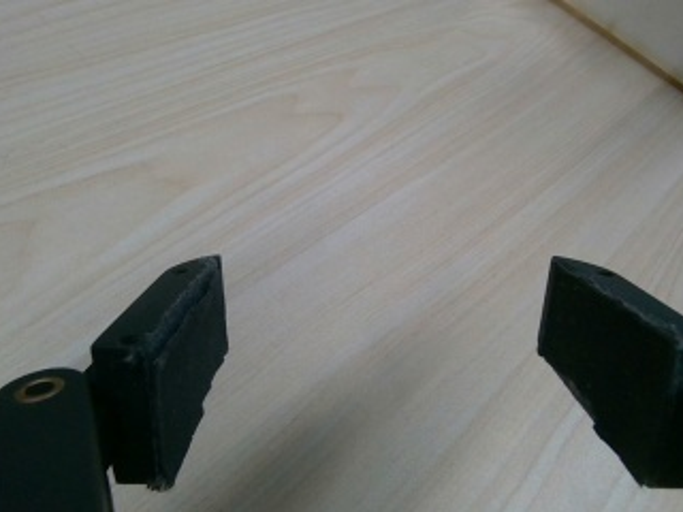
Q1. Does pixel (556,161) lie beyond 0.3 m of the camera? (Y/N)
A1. N

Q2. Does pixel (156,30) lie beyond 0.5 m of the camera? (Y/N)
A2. N

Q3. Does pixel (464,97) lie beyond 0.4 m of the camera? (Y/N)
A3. N

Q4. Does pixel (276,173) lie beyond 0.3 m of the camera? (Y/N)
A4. N

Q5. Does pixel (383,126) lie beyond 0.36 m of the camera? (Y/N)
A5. N

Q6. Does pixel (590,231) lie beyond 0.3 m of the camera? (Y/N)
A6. N

